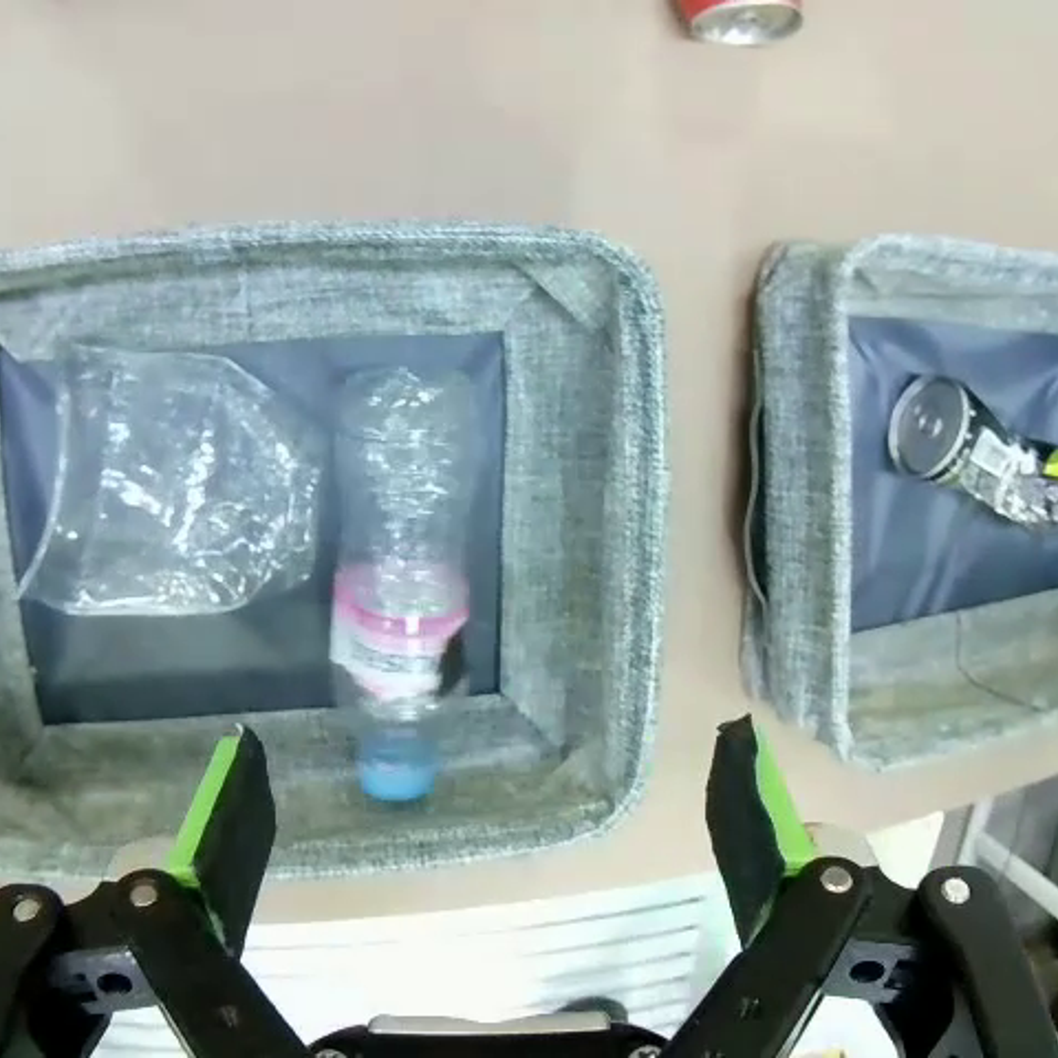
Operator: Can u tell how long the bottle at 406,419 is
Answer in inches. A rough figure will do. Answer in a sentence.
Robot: Based on the photo, the length of the bottle at 406,419 is estimated at 7 inches.
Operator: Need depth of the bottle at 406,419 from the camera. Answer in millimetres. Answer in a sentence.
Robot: The distance from the camera to the bottle at 406,419 is 313 millimetres.
